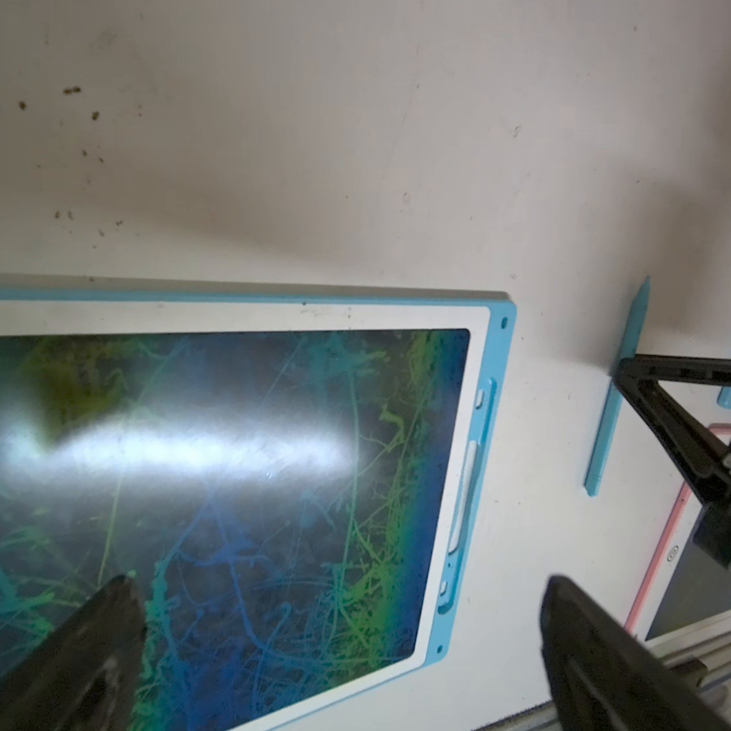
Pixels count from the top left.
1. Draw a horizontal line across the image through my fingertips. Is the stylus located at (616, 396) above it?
yes
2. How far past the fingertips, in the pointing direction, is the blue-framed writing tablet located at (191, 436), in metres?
0.056
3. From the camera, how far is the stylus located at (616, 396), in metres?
0.244
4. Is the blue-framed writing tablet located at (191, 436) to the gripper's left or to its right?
left
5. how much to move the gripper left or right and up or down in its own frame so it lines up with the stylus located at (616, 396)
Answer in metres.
right by 0.153 / down by 0.044
